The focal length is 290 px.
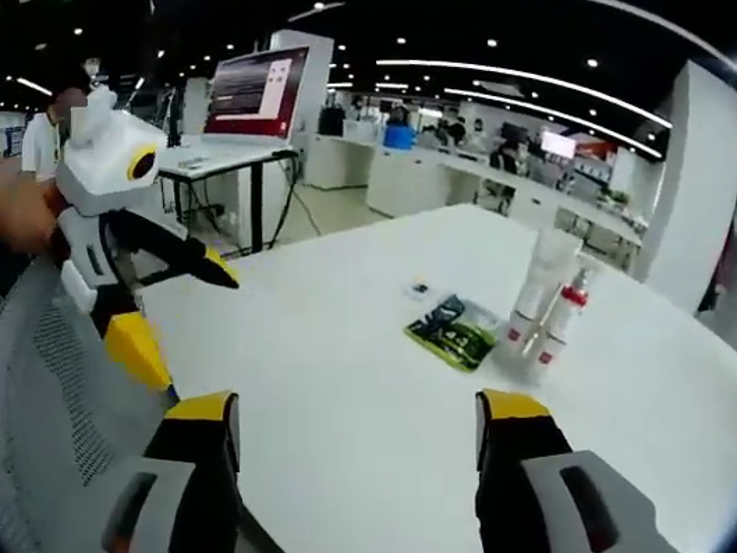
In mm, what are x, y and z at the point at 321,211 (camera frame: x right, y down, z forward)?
(-493, -685, 3004)

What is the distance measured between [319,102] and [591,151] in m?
4.988

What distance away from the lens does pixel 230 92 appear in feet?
1.915

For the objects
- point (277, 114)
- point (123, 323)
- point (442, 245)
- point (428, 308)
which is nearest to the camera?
point (123, 323)

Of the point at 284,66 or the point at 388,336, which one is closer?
the point at 388,336

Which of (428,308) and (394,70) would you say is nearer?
(428,308)

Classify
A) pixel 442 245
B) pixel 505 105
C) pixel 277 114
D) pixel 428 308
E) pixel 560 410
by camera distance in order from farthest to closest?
pixel 505 105 > pixel 442 245 > pixel 277 114 > pixel 428 308 > pixel 560 410

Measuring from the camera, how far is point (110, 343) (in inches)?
4.71

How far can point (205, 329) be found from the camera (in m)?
0.340

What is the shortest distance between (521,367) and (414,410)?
0.155 meters

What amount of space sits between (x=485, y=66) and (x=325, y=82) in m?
2.723

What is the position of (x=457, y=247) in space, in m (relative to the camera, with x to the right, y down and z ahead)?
(0.230, -0.074, 0.732)

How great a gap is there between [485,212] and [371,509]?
3.853 feet

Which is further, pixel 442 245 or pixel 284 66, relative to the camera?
pixel 442 245

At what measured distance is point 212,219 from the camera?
6.765 ft

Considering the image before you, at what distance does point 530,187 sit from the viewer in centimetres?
244.2

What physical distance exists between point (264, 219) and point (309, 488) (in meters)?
2.124

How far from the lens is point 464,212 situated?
107.9 centimetres

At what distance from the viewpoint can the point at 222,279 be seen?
0.783 feet

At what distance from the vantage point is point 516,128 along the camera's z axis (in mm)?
4397

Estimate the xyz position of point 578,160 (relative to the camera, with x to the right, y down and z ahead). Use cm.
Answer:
(399.0, -212.4, 418.6)

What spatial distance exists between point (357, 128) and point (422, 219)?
281.5cm

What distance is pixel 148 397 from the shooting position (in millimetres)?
225
